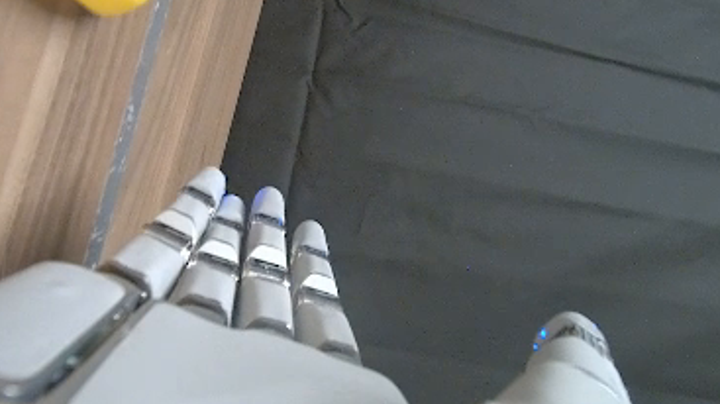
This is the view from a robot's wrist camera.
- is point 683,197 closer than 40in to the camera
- yes
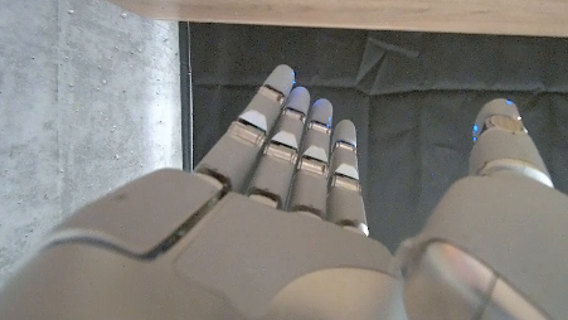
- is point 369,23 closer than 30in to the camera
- yes
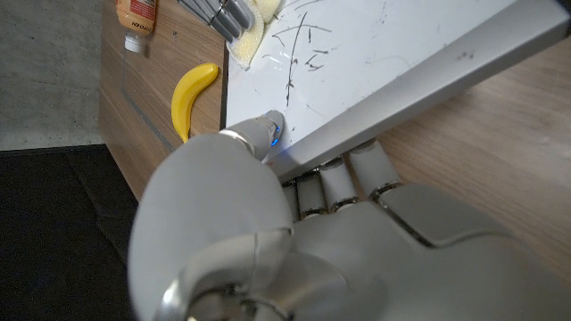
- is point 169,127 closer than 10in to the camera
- no
